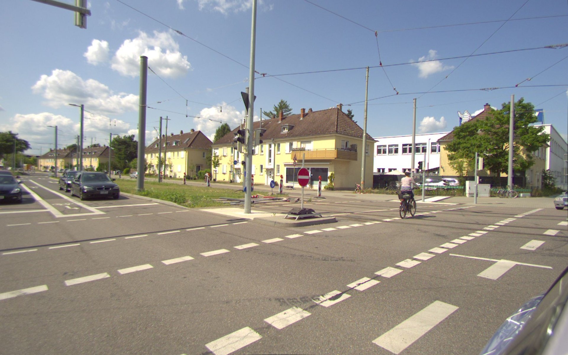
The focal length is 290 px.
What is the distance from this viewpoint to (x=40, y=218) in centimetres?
977

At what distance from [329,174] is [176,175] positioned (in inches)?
1627

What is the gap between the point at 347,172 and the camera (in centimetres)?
3518

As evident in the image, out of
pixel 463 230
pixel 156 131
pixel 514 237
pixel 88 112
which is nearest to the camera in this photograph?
pixel 514 237

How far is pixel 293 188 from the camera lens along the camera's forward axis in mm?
32760

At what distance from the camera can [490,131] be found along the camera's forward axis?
27.8 meters

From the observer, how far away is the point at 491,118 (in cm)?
2824

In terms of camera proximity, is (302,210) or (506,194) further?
(506,194)

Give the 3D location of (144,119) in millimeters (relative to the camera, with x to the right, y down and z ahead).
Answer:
(-8679, -3356, 18844)

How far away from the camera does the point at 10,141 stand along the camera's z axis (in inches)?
2794

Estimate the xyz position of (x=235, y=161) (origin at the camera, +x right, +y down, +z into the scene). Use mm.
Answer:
(-5999, -1563, 39018)

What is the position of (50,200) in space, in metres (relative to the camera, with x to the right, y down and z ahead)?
(-12.18, 1.33, 15.56)

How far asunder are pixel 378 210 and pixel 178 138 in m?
64.0

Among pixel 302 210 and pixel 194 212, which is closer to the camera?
pixel 194 212

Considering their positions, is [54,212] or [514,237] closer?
[514,237]

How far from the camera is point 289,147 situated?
38890 millimetres

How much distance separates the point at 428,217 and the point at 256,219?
6.71 m

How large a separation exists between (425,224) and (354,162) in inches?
1072

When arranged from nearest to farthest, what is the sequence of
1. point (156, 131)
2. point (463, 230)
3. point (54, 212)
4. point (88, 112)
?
point (463, 230)
point (54, 212)
point (88, 112)
point (156, 131)

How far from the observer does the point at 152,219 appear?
9.66m

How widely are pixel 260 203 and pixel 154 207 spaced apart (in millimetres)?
5437

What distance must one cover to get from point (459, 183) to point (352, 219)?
77.7 feet

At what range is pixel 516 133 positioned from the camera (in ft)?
85.5
